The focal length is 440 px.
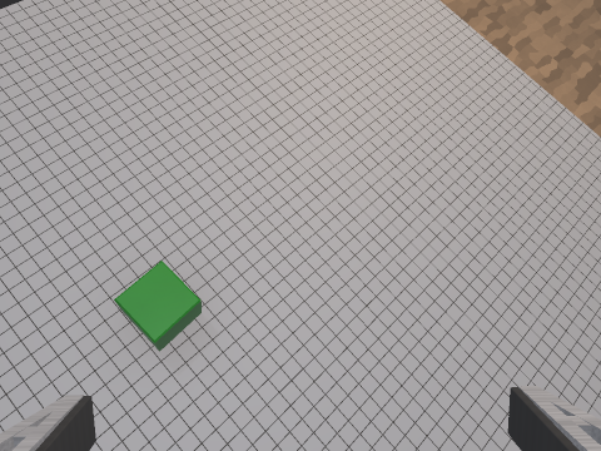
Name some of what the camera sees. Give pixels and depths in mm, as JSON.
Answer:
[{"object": "cube", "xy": [159, 305], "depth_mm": 218}]

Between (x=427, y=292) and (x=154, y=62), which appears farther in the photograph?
(x=154, y=62)

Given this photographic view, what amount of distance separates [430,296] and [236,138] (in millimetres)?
165

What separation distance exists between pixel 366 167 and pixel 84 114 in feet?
0.627

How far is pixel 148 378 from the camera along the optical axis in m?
0.231

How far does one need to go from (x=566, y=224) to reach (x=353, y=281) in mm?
173

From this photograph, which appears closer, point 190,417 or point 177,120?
point 190,417

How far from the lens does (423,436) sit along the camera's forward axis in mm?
247

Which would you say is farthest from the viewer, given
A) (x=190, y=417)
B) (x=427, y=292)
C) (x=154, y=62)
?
(x=154, y=62)

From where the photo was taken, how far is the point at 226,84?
318 mm

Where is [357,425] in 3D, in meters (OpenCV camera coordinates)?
(0.031, 0.109, 0.242)

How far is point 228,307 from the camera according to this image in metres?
0.254

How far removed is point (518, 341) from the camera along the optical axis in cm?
28.2

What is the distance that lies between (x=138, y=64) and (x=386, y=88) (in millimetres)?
185

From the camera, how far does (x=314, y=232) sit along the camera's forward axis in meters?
0.284

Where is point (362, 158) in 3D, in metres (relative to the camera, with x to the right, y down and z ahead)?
(0.044, -0.048, 0.315)

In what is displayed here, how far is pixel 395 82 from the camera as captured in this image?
351mm

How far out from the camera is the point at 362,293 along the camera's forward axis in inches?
10.78
